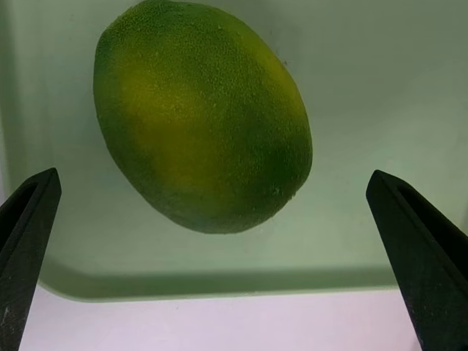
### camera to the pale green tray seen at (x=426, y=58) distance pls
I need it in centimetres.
The camera is 17.7 cm from the pale green tray seen at (x=426, y=58).

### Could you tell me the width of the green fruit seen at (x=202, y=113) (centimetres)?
About 7.9 cm, judging by the image.

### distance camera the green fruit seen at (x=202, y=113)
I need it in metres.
Approximately 0.114 m.

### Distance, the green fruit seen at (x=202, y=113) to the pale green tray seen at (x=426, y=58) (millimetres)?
Around 127 mm.

